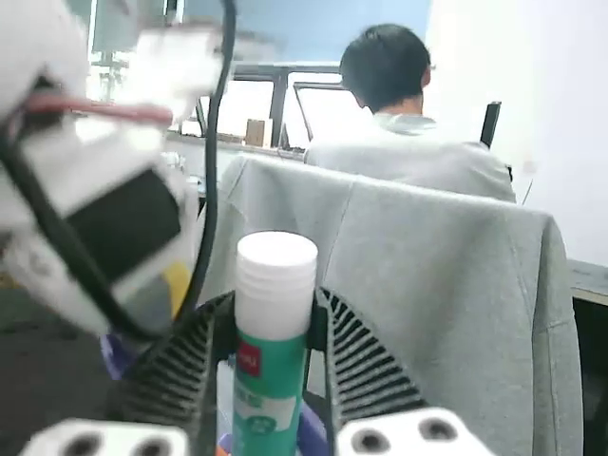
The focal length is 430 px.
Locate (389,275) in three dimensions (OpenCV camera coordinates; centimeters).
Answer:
(13.1, 7.4, 62.3)

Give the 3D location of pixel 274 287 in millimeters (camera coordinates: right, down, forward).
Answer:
(-7, 17, 115)

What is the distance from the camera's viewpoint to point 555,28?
5.953 ft

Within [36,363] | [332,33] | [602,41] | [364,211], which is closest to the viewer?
[36,363]

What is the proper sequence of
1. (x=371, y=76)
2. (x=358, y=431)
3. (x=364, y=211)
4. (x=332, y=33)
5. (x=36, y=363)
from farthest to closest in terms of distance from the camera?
(x=332, y=33), (x=371, y=76), (x=364, y=211), (x=36, y=363), (x=358, y=431)

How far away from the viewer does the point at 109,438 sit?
71mm

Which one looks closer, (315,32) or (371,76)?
(371,76)

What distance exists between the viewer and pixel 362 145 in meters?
0.806

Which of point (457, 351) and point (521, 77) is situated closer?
point (457, 351)

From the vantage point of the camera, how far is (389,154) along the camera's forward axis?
785mm

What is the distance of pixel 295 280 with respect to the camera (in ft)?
0.382

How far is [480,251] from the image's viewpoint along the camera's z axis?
592 mm

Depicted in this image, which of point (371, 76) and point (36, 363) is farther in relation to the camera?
point (371, 76)

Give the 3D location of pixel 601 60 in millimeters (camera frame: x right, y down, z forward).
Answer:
(1222, -659, 1728)

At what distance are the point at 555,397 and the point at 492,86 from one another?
5.618ft

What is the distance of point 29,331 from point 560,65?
81.98 inches

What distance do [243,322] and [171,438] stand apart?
0.050 metres

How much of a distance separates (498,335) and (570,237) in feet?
4.931

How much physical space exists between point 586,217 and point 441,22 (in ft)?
3.628

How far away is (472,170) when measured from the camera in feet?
2.445

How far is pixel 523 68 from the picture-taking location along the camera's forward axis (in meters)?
1.892

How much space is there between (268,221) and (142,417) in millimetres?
582

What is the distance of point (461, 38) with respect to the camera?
2029 millimetres
